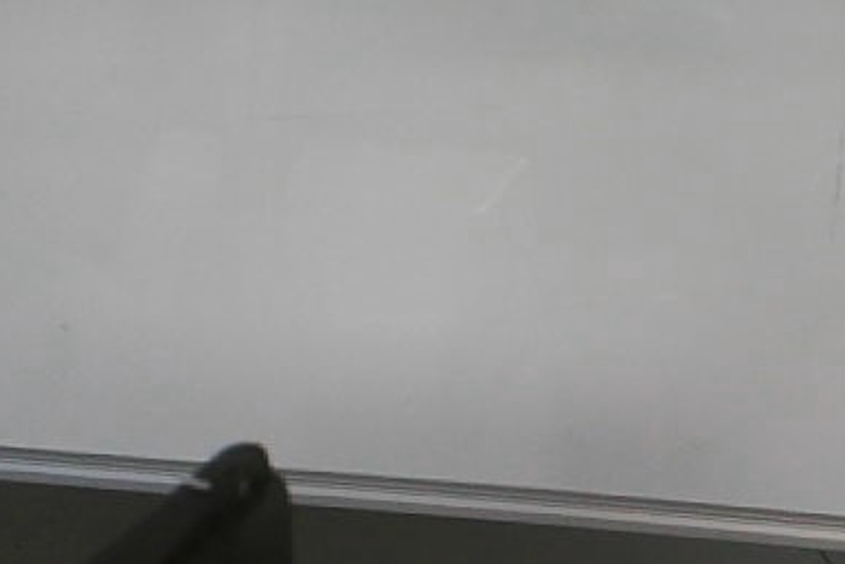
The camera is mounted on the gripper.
Question: How far in the gripper's pointing direction does the whiteboard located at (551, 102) lie beyond the fingertips in cm?
Answer: 22.6

Question: Measure the sideways offset of the whiteboard from the jaws. In cm, please. Positive means right.
Answer: -0.9

